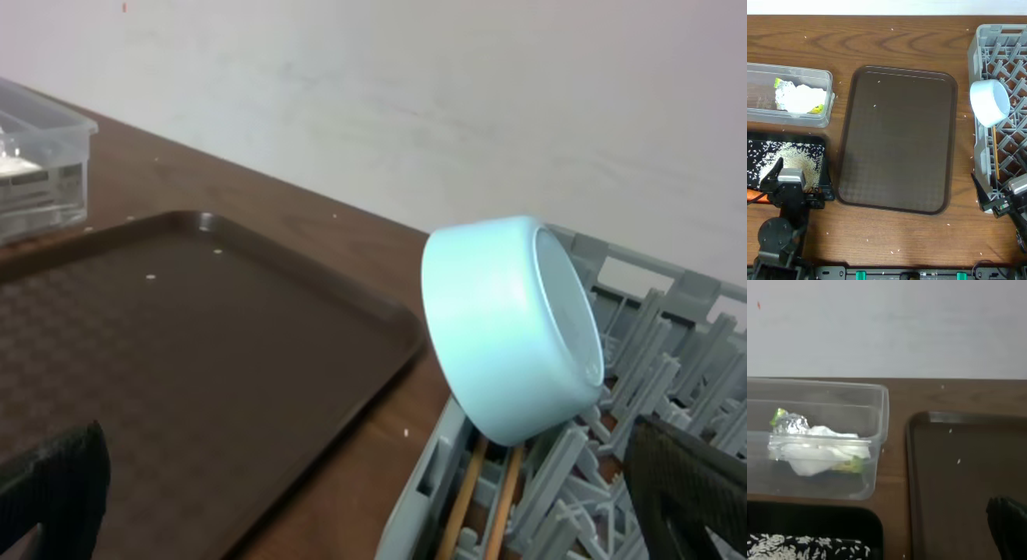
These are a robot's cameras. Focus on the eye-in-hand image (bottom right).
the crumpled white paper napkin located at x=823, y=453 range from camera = 25.8 centimeters.
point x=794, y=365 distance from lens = 59.0 centimeters.
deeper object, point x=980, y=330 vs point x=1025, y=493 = Point x=980, y=330.
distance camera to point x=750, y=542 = 24.6 centimeters.
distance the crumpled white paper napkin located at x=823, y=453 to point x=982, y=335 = 49.4 centimeters.
